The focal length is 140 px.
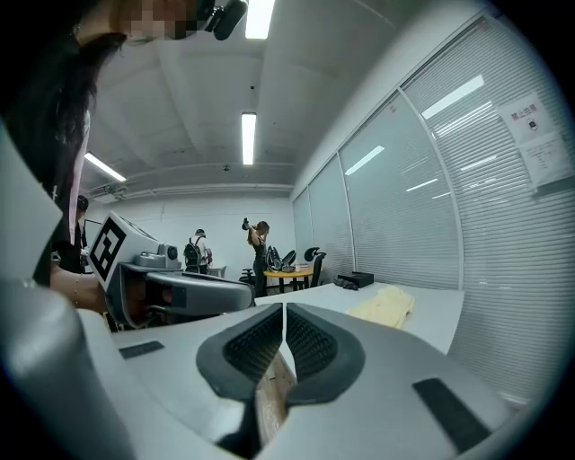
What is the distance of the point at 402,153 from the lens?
81.9 cm

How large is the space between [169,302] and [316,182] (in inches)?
99.62

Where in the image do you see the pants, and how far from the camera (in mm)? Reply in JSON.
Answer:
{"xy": [385, 305], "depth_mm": 564}

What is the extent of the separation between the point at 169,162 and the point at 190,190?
1300mm

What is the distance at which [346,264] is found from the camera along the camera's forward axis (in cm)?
165.0

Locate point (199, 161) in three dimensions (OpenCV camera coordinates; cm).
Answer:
(-247.1, -202.6, 315.9)

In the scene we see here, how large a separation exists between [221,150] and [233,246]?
98.36 inches

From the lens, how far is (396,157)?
87.6 cm

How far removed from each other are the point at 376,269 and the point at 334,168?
1.438 metres

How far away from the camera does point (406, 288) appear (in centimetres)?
73.7

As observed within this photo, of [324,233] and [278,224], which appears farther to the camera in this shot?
[278,224]

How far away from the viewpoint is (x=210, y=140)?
8.419 ft

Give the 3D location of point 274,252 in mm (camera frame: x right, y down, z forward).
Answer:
(-221, 315, 2173)

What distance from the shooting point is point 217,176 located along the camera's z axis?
332.7 cm

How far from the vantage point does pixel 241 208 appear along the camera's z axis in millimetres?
3512

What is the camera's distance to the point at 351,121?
127.2 centimetres

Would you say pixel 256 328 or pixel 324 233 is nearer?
pixel 256 328

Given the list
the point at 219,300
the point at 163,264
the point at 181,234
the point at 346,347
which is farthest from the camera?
the point at 181,234
